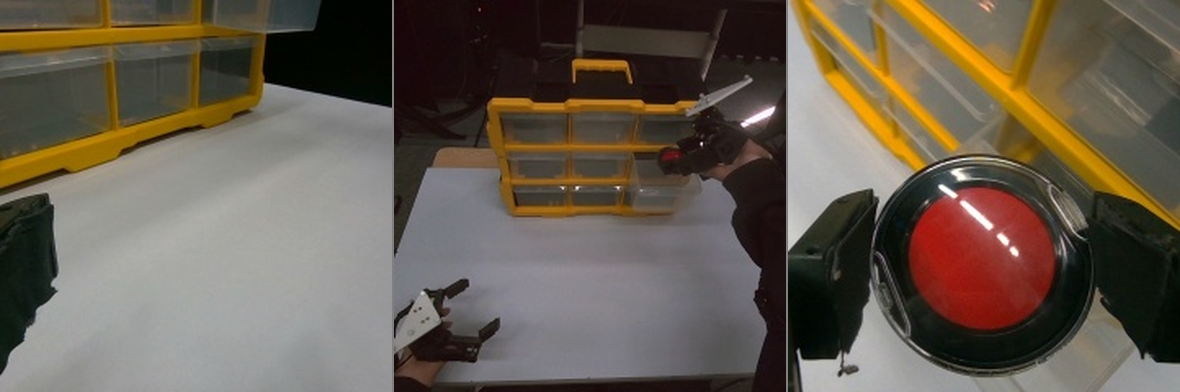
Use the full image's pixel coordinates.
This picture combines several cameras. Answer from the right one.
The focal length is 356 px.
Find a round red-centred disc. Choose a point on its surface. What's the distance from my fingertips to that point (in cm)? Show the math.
Where the fingertips would meet: pixel (973, 216), depth ≈ 11.2 cm
Round red-centred disc: pixel (981, 263), depth ≈ 8.0 cm
Forward = object depth - fingertip depth = 8.0 - 11.2 = -3.2 cm
Right of the fingertips ≈ -0.1 cm
Down from the fingertips ≈ 0.9 cm
Straight-line distance = √(forward² + right² + down²) = √((-3.2)² + (-0.1)² + 0.9²) = 3.3 cm
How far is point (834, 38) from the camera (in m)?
0.321
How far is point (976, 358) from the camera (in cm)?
7.2
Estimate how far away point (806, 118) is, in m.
0.417
